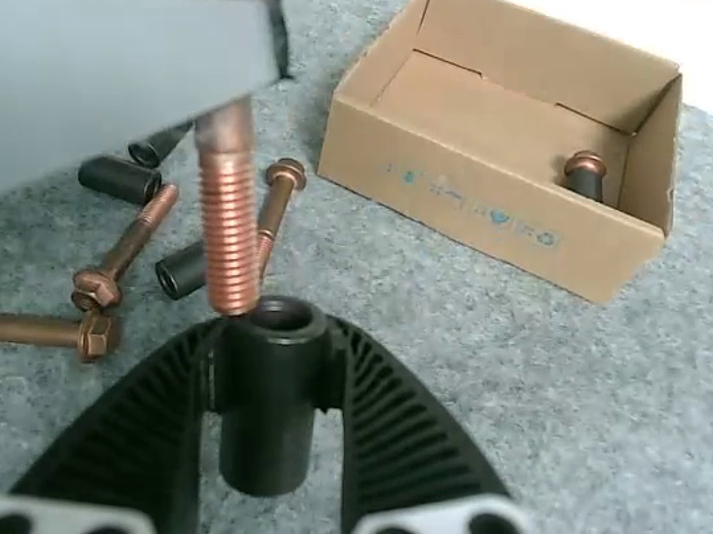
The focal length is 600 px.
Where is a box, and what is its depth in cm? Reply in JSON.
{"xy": [478, 210], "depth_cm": 27.7}
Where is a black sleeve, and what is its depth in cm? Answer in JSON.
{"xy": [266, 409], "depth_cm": 11.3}
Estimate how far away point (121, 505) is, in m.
0.08
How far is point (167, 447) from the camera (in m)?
0.09
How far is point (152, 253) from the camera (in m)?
0.26
